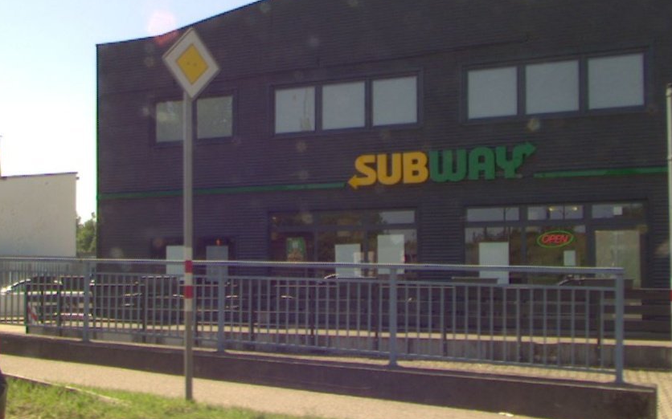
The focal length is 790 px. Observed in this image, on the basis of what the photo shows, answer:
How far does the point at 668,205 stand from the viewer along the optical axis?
53.0 feet

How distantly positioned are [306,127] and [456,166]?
3.65m

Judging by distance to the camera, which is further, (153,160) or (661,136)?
(153,160)

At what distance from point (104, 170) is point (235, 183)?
3.85 m

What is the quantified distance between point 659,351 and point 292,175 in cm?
865

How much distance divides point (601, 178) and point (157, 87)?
34.9 ft

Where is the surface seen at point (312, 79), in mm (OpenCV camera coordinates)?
(-611, -2920, 18631)

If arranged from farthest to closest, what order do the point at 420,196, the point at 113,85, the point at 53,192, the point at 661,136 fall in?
the point at 53,192 > the point at 113,85 > the point at 420,196 > the point at 661,136

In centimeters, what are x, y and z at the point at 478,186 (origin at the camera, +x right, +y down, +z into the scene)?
(297, -45, 1735)

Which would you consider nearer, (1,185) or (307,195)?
(307,195)

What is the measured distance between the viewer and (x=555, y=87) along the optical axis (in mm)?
17104

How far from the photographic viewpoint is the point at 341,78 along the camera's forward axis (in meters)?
18.4

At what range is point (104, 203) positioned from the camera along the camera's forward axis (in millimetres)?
20136

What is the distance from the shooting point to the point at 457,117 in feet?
57.6

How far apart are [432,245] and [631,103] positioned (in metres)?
4.74

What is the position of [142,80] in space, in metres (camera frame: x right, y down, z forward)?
(-5.00, -3.21, 20.05)

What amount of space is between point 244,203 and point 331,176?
7.44ft

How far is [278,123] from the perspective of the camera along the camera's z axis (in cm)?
1894

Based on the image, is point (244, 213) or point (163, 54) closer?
point (163, 54)

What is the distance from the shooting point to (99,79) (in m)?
20.4

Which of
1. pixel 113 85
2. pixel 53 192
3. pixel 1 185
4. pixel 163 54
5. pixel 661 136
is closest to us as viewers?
pixel 163 54

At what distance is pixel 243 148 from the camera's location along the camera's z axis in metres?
19.0

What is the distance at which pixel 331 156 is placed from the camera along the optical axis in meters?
18.3
